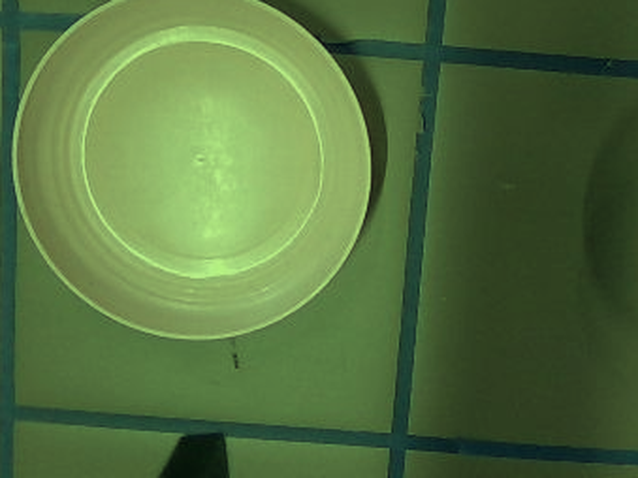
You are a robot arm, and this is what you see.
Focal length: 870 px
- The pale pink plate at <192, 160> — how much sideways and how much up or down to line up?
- Jog 15 cm to the left and 0 cm up.
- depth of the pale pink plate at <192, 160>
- About 51 cm from the camera.
